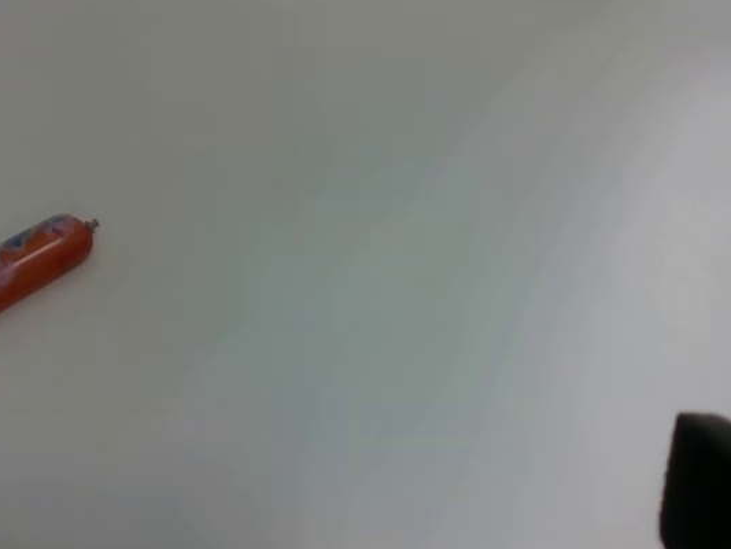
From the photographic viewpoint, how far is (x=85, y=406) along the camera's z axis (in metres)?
0.413

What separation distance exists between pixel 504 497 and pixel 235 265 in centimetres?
19.0

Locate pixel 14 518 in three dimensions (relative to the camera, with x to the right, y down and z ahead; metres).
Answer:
(-0.159, 0.110, 0.380)

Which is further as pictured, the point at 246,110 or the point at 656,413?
the point at 246,110

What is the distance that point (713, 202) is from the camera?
49.1 cm

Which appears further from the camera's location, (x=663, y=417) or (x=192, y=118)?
(x=192, y=118)

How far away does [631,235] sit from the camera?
477 mm

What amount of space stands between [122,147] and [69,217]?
7.4 centimetres

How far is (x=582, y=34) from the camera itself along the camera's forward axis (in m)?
0.577

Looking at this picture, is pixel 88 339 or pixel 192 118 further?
pixel 192 118

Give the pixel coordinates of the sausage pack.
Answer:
(2, 282)

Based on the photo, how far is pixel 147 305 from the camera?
44.8 cm

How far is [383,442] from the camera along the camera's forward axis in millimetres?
403

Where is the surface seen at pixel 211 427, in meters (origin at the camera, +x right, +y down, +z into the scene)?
(-0.075, 0.074, 0.407)

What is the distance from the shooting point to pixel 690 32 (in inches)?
22.80

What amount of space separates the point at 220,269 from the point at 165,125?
4.64 inches

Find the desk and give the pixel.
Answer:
(442,304)

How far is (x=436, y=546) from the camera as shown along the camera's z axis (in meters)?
0.373

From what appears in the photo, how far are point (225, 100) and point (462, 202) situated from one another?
0.167m
